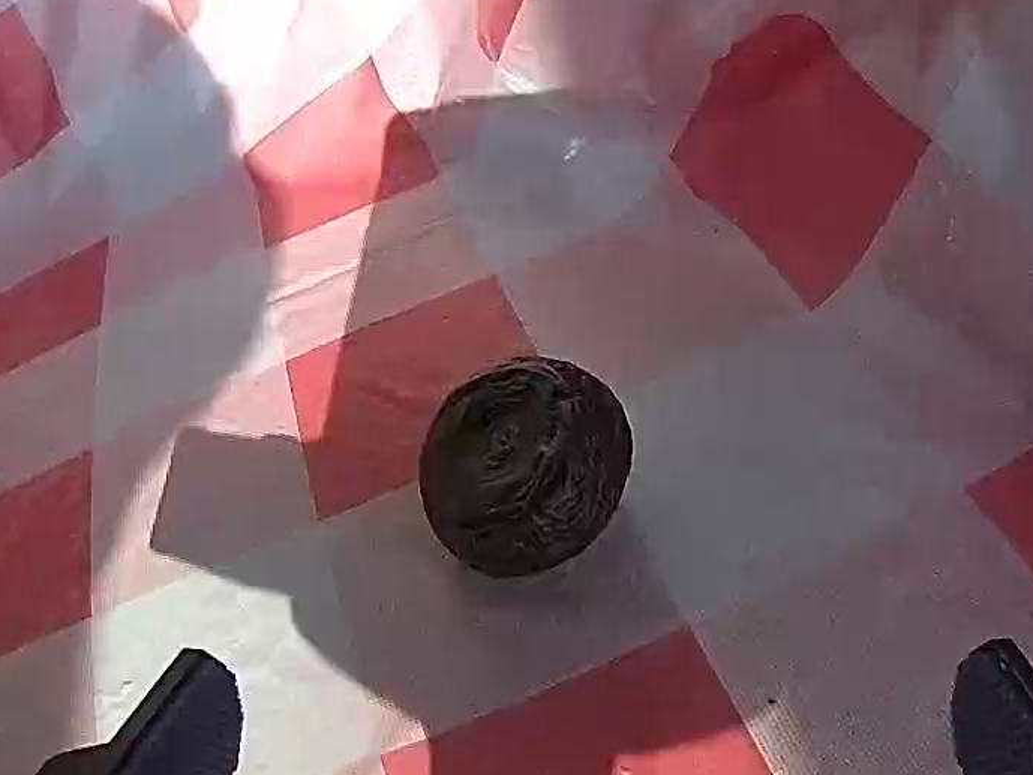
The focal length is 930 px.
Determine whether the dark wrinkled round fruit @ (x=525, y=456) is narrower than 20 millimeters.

Nope.

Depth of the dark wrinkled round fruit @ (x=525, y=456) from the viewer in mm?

I'd estimate 151 millimeters.

